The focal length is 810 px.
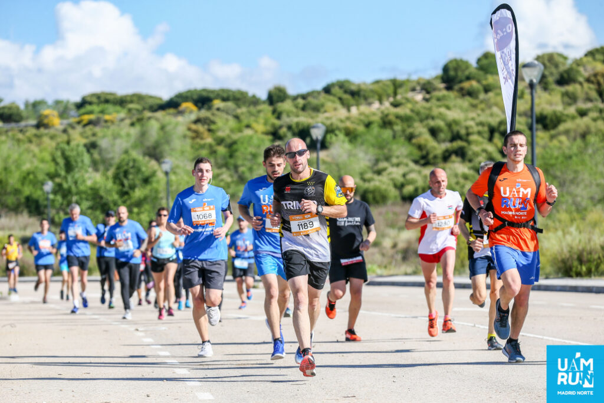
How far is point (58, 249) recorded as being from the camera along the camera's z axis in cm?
2272

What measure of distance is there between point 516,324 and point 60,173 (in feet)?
188

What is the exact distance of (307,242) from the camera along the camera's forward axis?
25.5 feet

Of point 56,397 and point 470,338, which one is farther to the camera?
point 470,338

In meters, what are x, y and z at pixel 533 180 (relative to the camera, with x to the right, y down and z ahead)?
(2.33, -0.21, 8.13)

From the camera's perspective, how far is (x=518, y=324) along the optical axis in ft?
26.9

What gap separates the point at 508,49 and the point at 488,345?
140 inches

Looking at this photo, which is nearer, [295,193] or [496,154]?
[295,193]

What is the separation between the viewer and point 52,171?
6284 cm

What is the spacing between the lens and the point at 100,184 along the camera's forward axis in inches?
2383

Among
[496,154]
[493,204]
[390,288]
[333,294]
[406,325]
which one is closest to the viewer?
[493,204]

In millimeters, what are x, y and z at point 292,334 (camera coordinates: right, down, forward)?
(-142, 1940, 11805)

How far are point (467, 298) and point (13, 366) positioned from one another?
11.9m

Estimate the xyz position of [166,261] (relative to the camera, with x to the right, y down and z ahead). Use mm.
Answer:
(-2585, 1133, 15359)

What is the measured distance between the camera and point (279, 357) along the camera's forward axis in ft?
26.2

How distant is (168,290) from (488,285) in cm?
981

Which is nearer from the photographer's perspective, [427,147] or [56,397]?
[56,397]

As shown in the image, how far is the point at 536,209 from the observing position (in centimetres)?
843

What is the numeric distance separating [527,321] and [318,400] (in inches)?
270

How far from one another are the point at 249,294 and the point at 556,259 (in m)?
9.70

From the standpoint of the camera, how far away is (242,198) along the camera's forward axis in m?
9.48

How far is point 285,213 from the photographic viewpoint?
25.5 ft

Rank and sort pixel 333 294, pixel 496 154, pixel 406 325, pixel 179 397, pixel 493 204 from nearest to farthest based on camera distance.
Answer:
pixel 179 397 < pixel 493 204 < pixel 333 294 < pixel 406 325 < pixel 496 154
